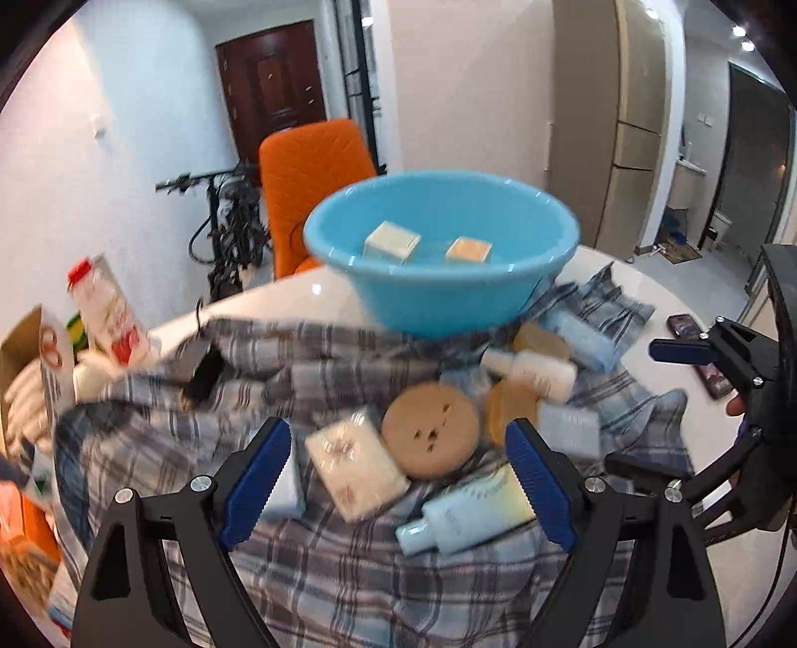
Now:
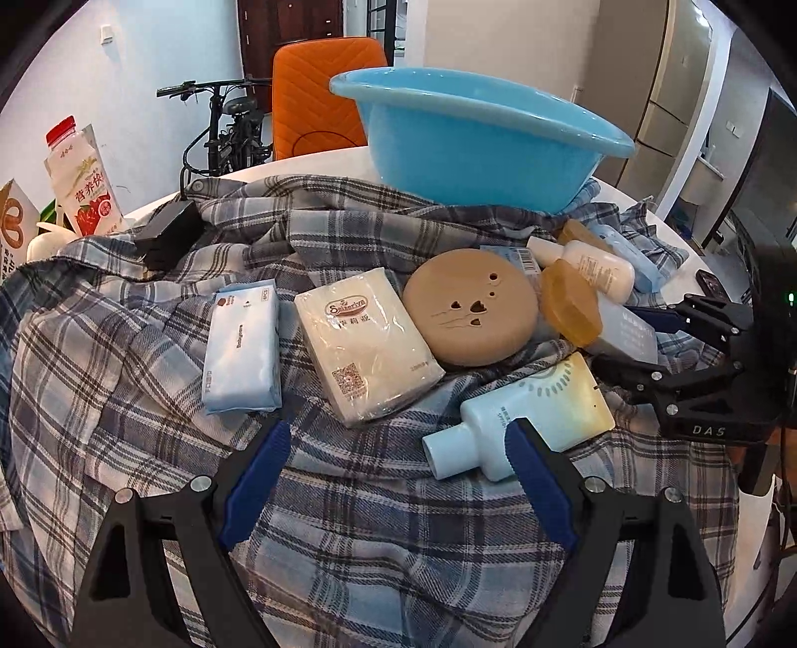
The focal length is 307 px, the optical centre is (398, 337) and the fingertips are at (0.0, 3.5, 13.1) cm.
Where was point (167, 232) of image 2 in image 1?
[197, 373]
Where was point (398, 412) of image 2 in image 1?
[380, 513]
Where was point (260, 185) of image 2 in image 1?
[264, 328]
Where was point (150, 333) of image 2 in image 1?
[204, 464]
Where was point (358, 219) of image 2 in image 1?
[343, 370]
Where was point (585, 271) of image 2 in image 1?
[527, 383]
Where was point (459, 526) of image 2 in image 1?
[425, 581]
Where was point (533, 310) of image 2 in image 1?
[475, 433]
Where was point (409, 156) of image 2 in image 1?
[382, 303]
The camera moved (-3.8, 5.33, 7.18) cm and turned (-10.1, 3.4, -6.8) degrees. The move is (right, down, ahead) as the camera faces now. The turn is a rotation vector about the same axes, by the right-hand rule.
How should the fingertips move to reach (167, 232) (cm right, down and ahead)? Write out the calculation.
Same point in image 1: (197, 373)
Lens distortion: too large to triangulate
Depth ~ 19.5 cm
Right of the camera ~ -19.7 cm
Down from the camera ~ -9.0 cm
From the fingertips = (right, down, depth) - fingertips = (-19.7, -9.0, 19.5) - (0.0, 3.5, 13.1) = (-19.7, -12.5, 6.4) cm
Would closing now pinch that exact spot? no
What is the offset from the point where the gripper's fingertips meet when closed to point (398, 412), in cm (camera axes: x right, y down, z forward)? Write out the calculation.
Same point in image 1: (380, 513)
Lens distortion: too large to triangulate
Depth ~ 14.1 cm
Right of the camera = (x - centre x) * depth / focal length = (398 - 398) * 14.1 / 307 = 0.0 cm
Down from the camera = (y - centre y) * depth / focal length = (412 - 337) * 14.1 / 307 = 3.4 cm
From the fingertips = (right, down, depth) - fingertips = (0.0, 3.4, 14.1) - (0.0, 3.5, 13.1) = (0.0, -0.1, 1.0) cm
Would closing now pinch that exact spot? maybe
